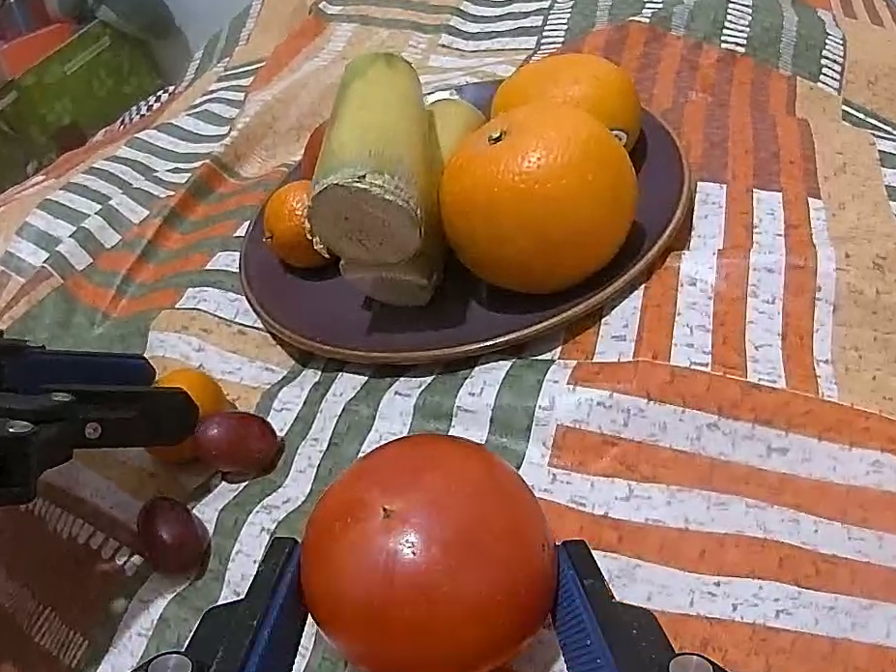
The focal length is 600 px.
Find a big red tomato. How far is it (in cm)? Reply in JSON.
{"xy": [428, 553], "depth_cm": 9.8}
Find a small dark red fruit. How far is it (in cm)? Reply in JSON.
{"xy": [176, 544], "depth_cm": 16.3}
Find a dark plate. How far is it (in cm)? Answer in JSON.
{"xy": [315, 312], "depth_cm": 22.0}
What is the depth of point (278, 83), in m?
0.361
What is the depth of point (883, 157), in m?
0.192
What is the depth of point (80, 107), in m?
1.171
